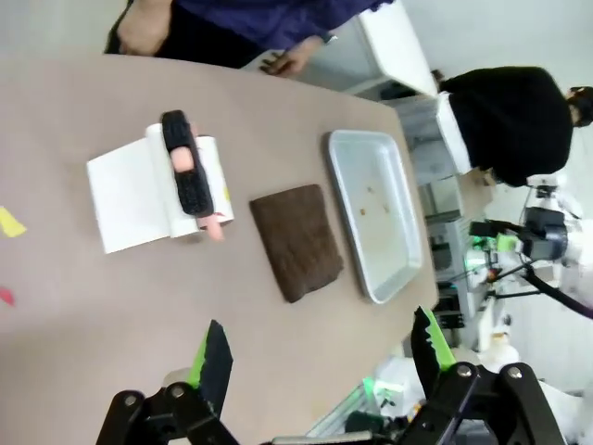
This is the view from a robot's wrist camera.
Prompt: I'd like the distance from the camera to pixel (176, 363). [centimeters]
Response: Approximately 35 cm.

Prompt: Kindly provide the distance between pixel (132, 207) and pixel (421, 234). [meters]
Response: Approximately 0.80 m.

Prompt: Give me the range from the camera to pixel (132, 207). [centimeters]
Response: Approximately 31 cm.

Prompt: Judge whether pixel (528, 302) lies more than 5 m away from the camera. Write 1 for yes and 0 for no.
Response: 0

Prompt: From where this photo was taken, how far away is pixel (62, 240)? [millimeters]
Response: Approximately 279 mm.

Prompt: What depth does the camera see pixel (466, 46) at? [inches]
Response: Approximately 114 in.

